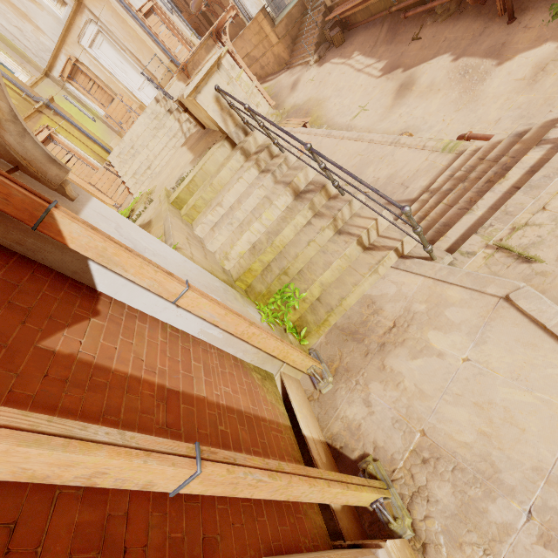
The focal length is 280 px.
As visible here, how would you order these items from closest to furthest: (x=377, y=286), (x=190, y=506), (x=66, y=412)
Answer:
(x=66, y=412), (x=190, y=506), (x=377, y=286)

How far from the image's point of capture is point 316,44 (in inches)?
631

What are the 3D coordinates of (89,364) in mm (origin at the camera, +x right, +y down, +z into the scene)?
(-1239, 561, 1823)

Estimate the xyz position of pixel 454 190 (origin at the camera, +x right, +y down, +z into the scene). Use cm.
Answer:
(310, -156, 492)

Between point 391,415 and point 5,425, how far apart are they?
3050 millimetres

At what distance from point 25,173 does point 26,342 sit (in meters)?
1.33

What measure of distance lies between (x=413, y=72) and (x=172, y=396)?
46.2 feet

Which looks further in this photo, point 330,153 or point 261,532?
point 330,153

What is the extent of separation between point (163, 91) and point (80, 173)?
532 centimetres

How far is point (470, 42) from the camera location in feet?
31.8

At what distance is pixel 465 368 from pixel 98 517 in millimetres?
3024

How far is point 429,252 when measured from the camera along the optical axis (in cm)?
344

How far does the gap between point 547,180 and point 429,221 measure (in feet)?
5.70

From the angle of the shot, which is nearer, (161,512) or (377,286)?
(161,512)

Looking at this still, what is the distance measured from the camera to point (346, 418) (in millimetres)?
3217

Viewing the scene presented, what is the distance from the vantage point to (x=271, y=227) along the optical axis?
4.85 meters

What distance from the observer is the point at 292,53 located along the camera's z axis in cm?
1861

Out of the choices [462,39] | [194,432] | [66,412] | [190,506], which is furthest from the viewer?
[462,39]

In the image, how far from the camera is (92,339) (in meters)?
1.98

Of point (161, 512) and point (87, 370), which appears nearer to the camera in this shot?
point (161, 512)

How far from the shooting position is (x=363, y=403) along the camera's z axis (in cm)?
319

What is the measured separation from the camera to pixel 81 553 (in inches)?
46.5

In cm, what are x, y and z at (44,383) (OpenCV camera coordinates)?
(-130, 58, 154)
